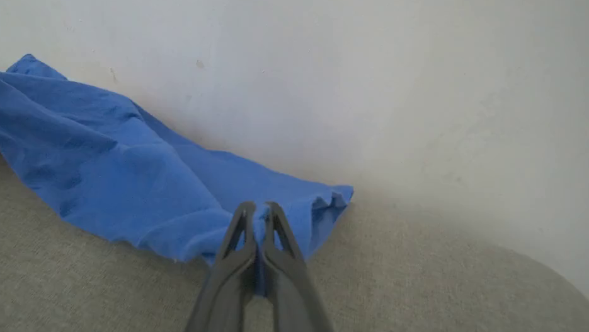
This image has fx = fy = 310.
Prompt: depth check: point (121,296) beyond point (382,11)? Return a boolean.
Response: False

Prompt: Identify the one closer to the camera: point (105,271) or point (234,94).
Response: Point (105,271).

Prompt: Distance of point (496,57) from the lens (cm)? No need to be exact. Spell it out.
Response: Twenty-eight centimetres.

Prompt: Is point (140,34) more distant from the camera than 72 centimetres? Return a boolean.
Response: False

Prompt: Has point (523,161) got more than 10 centimetres of space between it and the camera? Return a boolean.
Response: True

